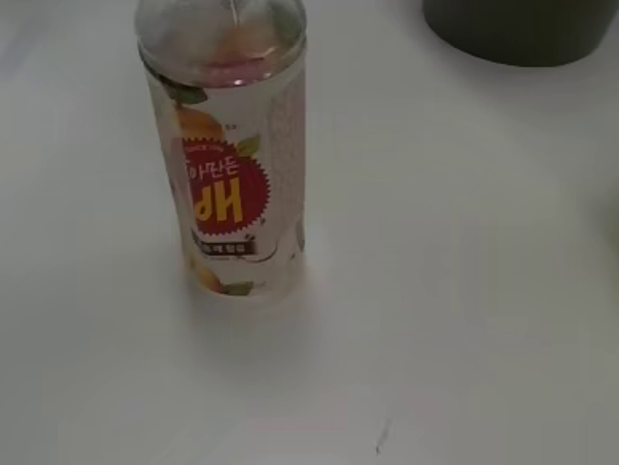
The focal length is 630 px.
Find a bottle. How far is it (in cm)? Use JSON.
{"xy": [222, 45], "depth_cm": 22.4}
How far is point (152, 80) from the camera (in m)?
0.242
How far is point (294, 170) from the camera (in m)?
0.286
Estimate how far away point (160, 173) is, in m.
0.398
